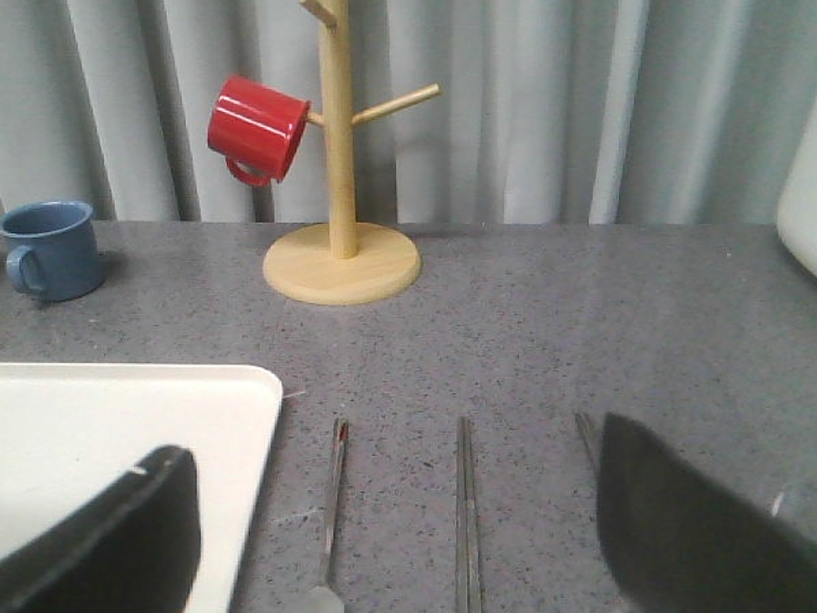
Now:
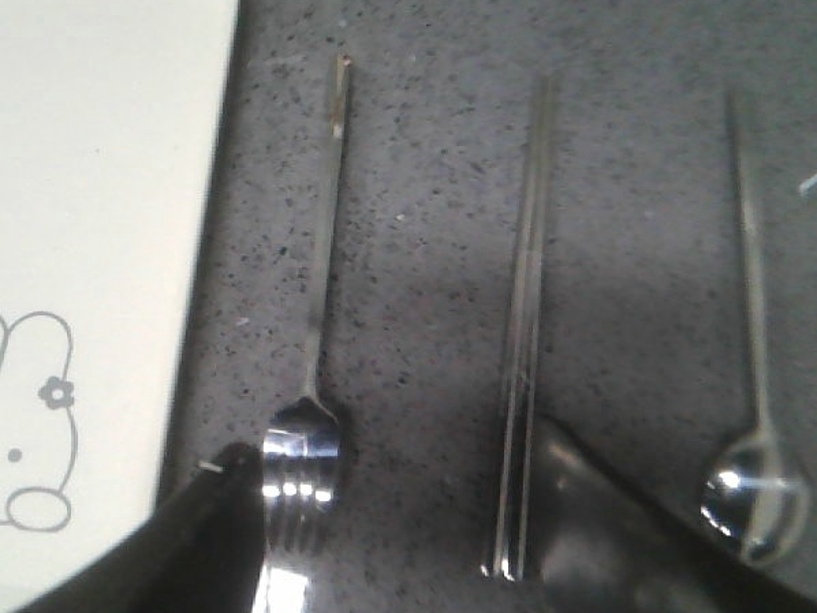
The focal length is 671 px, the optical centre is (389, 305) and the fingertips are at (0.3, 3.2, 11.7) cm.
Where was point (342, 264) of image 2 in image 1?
[344, 522]
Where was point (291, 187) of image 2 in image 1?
[311, 484]
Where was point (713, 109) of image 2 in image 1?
[569, 425]
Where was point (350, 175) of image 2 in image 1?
[347, 475]
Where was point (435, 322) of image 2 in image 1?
[408, 550]
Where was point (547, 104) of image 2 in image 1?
[466, 431]
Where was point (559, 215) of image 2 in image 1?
[483, 484]
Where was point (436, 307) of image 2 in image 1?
[408, 541]
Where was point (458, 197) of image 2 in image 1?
[416, 480]
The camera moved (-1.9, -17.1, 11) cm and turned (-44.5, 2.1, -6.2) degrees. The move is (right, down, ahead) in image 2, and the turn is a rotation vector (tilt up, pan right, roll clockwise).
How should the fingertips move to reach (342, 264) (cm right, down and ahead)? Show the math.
Match in image 1: (344, 522)
Lens distortion: small
With the camera's turn undone = (344, 522) rotated by (44.5, -2.1, 6.2) degrees = (320, -38)
Shift in y = -38 − 264 = -302 px
Pixels from centre = -38 − 305 = -343 px
Depth = (focal length × move down − pixels from centre × move ahead) / shift = (671 × (-17.1) − (-343) × 11) / (-302) = (-11474.1 − (-3773)) / (-302) = -7701.1 / (-302) = 25.5 cm
Right of the camera = (x − centre x) × depth / focal length = (342 − 389) × 25.5 / 671 = -1.8 cm
Down from the camera = (y − centre y) × depth / focal length = (264 − 305) × 25.5 / 671 = -1.6 cm
Offset = (right, down, depth) − fingertips = (-1.8, -1.6, 25.5) − (0.3, 3.2, 11.7) = (-2.1, -4.8, 13.8) cm
If I closed now, would that point be between the fingertips? no
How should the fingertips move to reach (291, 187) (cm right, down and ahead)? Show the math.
Match in image 1: (311, 484)
Lens distortion: small
With the camera's turn undone = (311, 484) rotated by (44.5, -2.1, 6.2) degrees = (285, -88)
Shift in y = -88 − 187 = -275 px
Pixels from centre = -88 − 305 = -393 px
Depth = (focal length × move down − pixels from centre × move ahead) / shift = (671 × (-17.1) − (-393) × 11) / (-275) = (-11474.1 − (-4323)) / (-275) = -7151.1 / (-275) = 26.0 cm
Right of the camera = (x − centre x) × depth / focal length = (291 − 389) × 26.0 / 671 = -3.8 cm
Down from the camera = (y − centre y) × depth / focal length = (187 − 305) × 26.0 / 671 = -4.6 cm
Offset = (right, down, depth) − fingertips = (-3.8, -4.6, 26.0) − (0.3, 3.2, 11.7) = (-4.1, -7.8, 14.3) cm
If I closed now, would that point be between the fingertips? no
